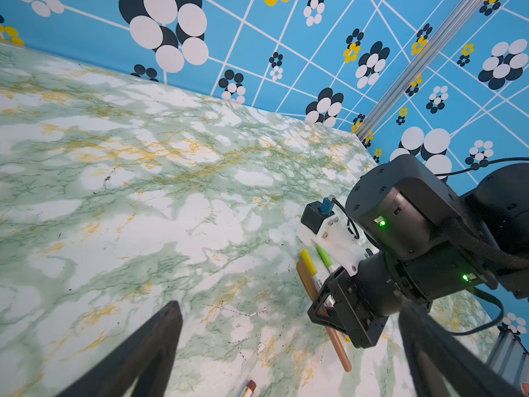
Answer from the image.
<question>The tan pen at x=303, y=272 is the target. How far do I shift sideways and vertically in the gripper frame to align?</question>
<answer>right: 2.6 cm; down: 19.1 cm</answer>
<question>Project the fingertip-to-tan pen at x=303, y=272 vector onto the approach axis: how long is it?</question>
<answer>roughly 19.9 cm</answer>
